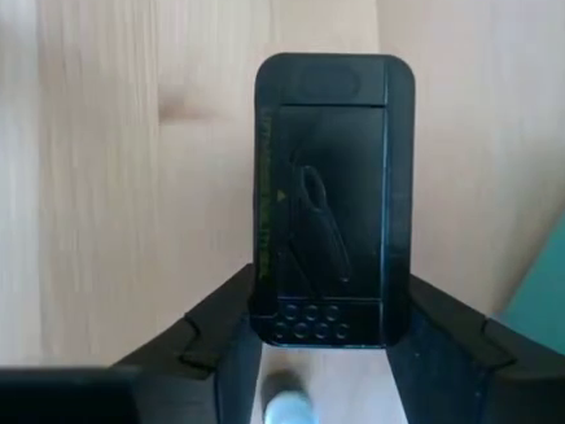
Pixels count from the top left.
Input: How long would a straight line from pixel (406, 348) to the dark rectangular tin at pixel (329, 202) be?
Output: 1.4 in
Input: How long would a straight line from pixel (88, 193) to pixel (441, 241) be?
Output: 5.8 in
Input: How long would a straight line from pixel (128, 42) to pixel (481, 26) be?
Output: 6.1 in
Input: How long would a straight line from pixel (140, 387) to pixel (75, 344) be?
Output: 5.9 in
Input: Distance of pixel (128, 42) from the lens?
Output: 6.7 in
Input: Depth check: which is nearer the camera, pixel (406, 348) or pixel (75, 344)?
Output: pixel (406, 348)
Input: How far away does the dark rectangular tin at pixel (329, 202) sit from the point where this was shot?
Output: 3.2 in
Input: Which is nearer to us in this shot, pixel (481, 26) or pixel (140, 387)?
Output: pixel (140, 387)
